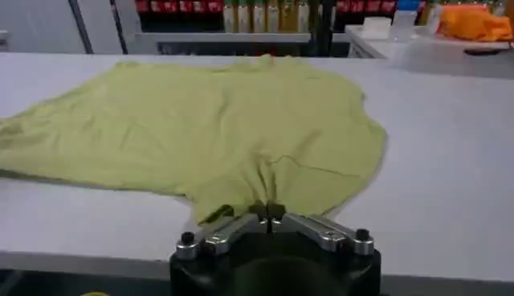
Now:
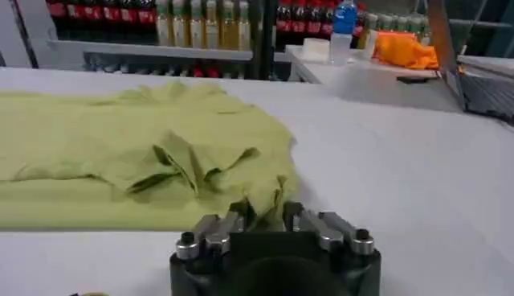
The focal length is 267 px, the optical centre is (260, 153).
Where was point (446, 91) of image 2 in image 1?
out of view
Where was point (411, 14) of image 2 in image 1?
out of view
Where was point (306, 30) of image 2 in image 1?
[365, 10]
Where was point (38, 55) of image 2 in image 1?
[128, 46]
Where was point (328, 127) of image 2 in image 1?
[401, 92]
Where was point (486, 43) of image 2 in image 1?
out of view
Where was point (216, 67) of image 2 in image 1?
[276, 51]
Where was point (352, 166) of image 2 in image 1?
[425, 119]
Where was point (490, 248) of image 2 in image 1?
out of view
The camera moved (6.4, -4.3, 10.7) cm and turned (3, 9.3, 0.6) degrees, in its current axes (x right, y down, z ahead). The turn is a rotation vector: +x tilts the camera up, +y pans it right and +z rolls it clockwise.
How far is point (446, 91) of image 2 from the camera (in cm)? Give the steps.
Same point in image 1: out of view, so can't triangulate
Estimated depth ~ 57.1 cm
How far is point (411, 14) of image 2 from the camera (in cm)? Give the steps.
Same point in image 1: out of view, so can't triangulate
Estimated depth ~ 127.7 cm
